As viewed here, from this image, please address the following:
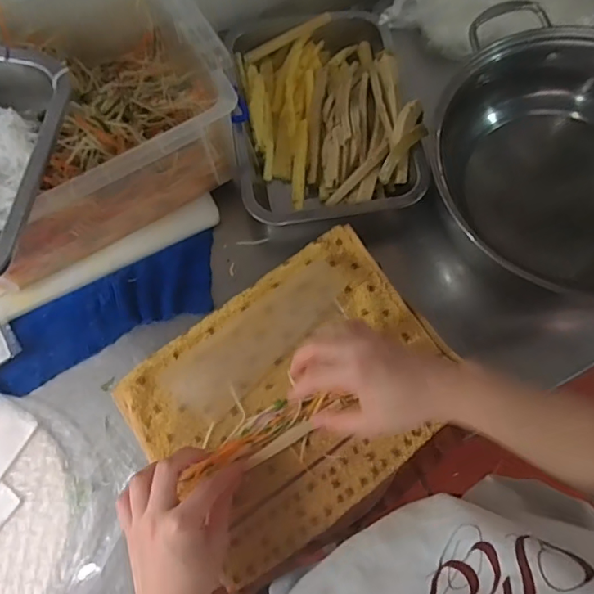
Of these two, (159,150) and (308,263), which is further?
(308,263)

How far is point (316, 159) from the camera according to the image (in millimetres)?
548

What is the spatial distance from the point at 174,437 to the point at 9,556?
165mm

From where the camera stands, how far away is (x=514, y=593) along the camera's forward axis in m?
0.243

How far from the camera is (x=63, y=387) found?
49.7 centimetres

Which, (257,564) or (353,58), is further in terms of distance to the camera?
(353,58)

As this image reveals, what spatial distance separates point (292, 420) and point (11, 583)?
0.884 feet

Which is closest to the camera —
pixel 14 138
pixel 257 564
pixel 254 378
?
pixel 14 138

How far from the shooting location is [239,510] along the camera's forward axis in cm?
44.0

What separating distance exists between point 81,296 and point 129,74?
233 mm

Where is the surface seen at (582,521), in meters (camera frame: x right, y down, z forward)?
(0.219, 0.172, 0.388)

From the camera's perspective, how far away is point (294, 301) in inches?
20.13

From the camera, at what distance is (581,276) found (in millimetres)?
502

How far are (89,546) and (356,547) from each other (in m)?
0.230

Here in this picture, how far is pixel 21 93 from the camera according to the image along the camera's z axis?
0.406 m

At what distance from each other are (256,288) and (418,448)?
0.713 feet

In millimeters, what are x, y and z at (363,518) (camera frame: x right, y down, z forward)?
(59, 196, 451)

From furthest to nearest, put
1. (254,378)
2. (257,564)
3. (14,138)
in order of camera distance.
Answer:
(254,378) > (257,564) > (14,138)

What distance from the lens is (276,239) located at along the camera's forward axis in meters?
0.558

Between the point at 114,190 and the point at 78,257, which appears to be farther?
the point at 78,257

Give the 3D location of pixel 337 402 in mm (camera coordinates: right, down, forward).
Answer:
(38, 98, 472)

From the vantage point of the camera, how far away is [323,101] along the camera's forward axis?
55.5cm

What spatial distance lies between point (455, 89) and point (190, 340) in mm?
353
